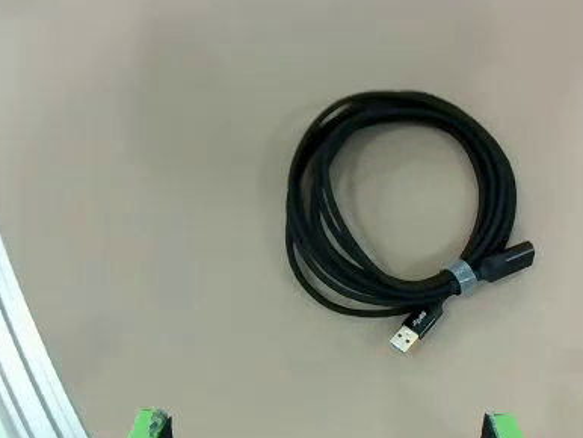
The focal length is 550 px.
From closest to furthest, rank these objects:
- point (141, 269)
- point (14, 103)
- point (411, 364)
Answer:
point (411, 364) → point (141, 269) → point (14, 103)

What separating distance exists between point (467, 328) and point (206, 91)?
0.723 ft

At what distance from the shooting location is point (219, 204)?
33.2cm

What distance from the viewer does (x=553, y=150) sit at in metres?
0.326

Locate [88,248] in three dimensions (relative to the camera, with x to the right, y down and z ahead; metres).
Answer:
(-0.129, 0.017, 0.333)

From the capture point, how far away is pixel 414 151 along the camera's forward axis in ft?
1.087

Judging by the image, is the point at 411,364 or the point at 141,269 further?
the point at 141,269

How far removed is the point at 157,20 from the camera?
0.362m

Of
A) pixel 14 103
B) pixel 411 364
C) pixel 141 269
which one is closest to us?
pixel 411 364

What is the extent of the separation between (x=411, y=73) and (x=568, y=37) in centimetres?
12.4

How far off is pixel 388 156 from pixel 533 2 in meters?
0.167

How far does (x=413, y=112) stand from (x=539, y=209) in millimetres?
100

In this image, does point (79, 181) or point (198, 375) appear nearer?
point (198, 375)

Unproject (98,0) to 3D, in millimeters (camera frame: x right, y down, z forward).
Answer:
(-142, -164, 370)

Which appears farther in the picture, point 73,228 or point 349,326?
point 73,228

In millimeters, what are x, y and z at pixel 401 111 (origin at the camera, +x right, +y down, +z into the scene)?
(65, -65, 321)

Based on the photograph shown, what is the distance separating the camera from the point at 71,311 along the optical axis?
0.326 meters

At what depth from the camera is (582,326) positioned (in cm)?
30.3

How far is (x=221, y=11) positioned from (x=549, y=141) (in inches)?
9.26

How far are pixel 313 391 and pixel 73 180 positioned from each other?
205mm

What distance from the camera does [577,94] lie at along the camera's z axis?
0.333m

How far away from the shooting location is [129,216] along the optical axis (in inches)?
13.19

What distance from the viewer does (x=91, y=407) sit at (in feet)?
1.028
